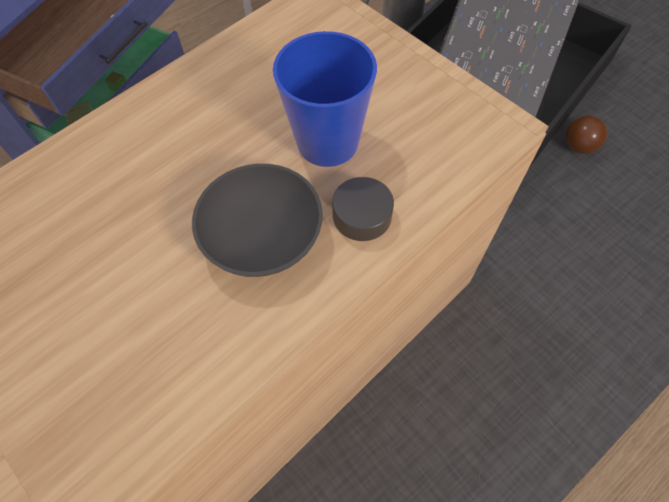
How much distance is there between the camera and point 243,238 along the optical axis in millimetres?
431

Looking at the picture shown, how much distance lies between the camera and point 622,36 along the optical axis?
2.954ft

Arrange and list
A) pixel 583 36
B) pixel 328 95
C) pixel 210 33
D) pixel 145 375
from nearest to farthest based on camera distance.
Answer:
pixel 145 375 → pixel 328 95 → pixel 583 36 → pixel 210 33

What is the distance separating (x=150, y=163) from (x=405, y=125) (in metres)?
0.23

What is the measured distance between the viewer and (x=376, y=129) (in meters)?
0.49

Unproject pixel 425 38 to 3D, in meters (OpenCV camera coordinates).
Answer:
(0.168, -0.394, 0.978)

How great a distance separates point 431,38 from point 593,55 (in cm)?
30.0

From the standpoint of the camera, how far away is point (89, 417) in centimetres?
37.1

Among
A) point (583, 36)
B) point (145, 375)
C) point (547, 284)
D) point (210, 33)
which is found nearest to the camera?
point (145, 375)

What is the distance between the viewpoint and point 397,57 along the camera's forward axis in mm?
529

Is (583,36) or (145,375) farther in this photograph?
(583,36)

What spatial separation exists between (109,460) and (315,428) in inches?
12.87

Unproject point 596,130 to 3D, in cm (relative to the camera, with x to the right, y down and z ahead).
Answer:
(41.1, -19.0, 82.9)

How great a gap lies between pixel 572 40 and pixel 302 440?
2.850ft

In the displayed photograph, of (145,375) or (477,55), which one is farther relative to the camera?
(477,55)

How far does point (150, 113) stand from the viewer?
50.0cm

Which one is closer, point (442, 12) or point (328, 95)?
point (328, 95)

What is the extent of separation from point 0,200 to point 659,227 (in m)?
0.86

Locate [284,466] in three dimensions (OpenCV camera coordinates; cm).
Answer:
(-6.2, 26.9, 66.1)

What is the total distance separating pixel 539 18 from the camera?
80.5 centimetres

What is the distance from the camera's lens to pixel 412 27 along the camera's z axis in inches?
36.17

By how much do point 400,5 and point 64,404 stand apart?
820 mm

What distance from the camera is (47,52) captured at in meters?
1.38
